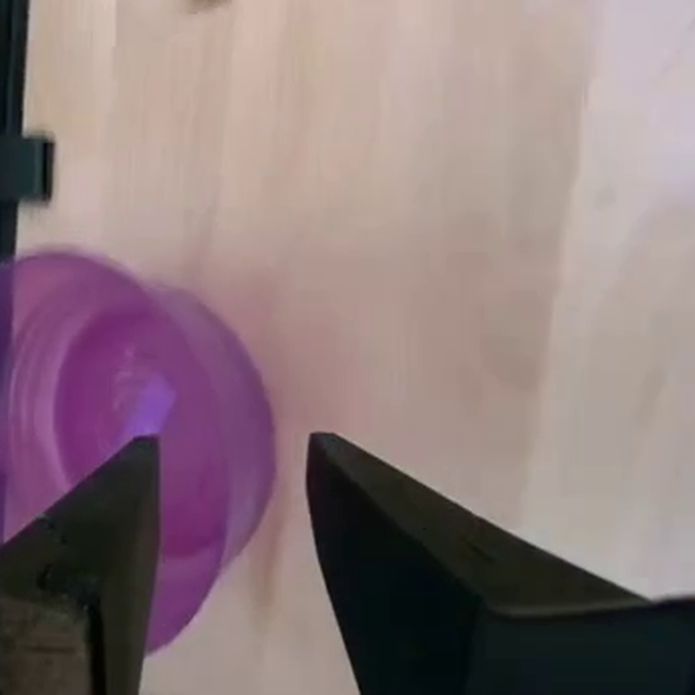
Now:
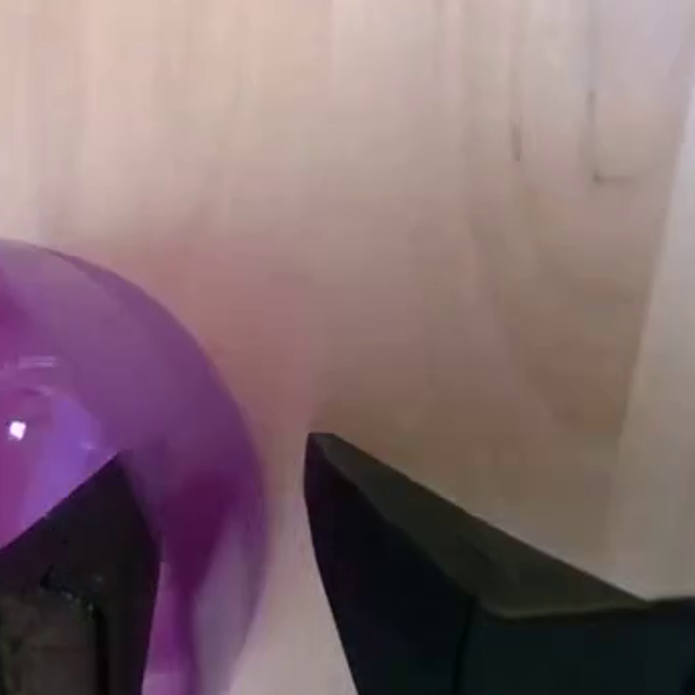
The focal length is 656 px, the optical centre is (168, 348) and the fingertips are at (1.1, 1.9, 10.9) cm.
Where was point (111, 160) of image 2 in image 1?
[232, 226]
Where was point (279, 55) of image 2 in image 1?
[343, 166]
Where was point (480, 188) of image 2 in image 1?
[455, 248]
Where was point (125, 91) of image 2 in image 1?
[247, 182]
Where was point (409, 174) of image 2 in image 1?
[414, 240]
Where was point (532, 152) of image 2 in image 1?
[484, 227]
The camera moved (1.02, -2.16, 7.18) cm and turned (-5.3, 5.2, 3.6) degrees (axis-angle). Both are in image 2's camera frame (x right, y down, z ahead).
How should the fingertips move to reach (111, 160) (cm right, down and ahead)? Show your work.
In image 1: (232, 226)
Lens distortion: small
Corrected for the turn = (232, 226) rotated by (5.3, -5.2, -3.6) degrees = (163, 161)
Disparity in x = 163 - 111 = 52 px
Pixels from centre = 163 - 168 = -5 px
Depth = (focal length * move right - pixels from centre * move ahead) / disparity = (656 * 1.02 - (-5) * 7.18) / 52 = (669.12 - (-35.9)) / 52 = 705.02 / 52 = 13.6 cm
Right of the camera = (x - centre x) * depth / focal length = (111 - 168) * 13.6 / 656 = -1.2 cm
Down from the camera = (y - centre y) * depth / focal length = (160 - 348) * 13.6 / 656 = -3.9 cm
Offset = (right, down, depth) - fingertips = (-1.2, -3.9, 13.6) - (1.1, 1.9, 10.9) = (-2.3, -5.8, 2.7) cm
If I closed now, would that point be between the fingertips? no
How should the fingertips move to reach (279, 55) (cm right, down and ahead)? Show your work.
In image 1: (343, 166)
Lens distortion: small
Corrected for the turn = (343, 166) rotated by (5.3, -5.2, -3.6) degrees = (271, 94)
Disparity in y = 94 - 55 = 39 px
Pixels from centre = 94 - 348 = -254 px
Depth = (focal length * move down - pixels from centre * move ahead) / disparity = (656 * (-2.16) - (-254) * 7.18) / 39 = (-1416.96 - (-1823.72)) / 39 = 406.76 / 39 = 10.4 cm
Right of the camera = (x - centre x) * depth / focal length = (279 - 168) * 10.4 / 656 = 1.8 cm
Down from the camera = (y - centre y) * depth / focal length = (55 - 348) * 10.4 / 656 = -4.6 cm
Offset = (right, down, depth) - fingertips = (1.8, -4.6, 10.4) - (1.1, 1.9, 10.9) = (0.7, -6.5, -0.5) cm
If I closed now, would that point be between the fingertips? no
